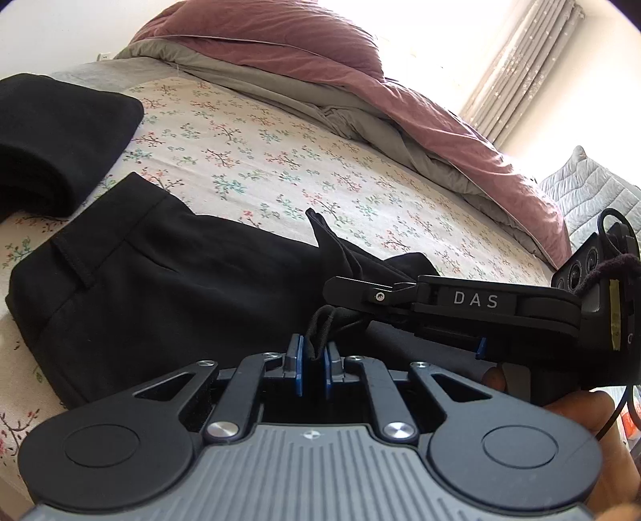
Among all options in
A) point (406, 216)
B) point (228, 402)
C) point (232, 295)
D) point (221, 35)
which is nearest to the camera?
point (228, 402)

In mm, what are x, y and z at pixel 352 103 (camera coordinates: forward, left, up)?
(667, -104, 434)

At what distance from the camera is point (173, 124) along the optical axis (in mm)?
393

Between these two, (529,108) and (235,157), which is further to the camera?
(529,108)

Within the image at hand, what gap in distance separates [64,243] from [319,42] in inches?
30.51

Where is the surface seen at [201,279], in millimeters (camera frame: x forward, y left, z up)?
(211, 82, -4)

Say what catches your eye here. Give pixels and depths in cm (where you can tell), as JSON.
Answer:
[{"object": "floral bed sheet", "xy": [280, 160], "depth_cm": 44.8}, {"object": "mauve duvet", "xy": [360, 80], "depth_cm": 63.4}, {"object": "folded black garment", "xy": [52, 140]}, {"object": "quilted grey cushion", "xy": [592, 200]}]

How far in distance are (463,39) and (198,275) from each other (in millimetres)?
2883

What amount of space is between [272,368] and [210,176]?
0.30 meters

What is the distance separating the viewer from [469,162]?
2.378 ft

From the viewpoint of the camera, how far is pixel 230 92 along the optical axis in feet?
2.06

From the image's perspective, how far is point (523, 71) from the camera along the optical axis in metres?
1.59

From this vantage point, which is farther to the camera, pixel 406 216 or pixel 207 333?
pixel 406 216

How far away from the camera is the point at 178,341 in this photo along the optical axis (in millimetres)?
174

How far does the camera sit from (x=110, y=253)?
0.18m

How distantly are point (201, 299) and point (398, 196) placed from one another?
1.514 feet

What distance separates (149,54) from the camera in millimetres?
600

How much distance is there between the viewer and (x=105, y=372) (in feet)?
0.45
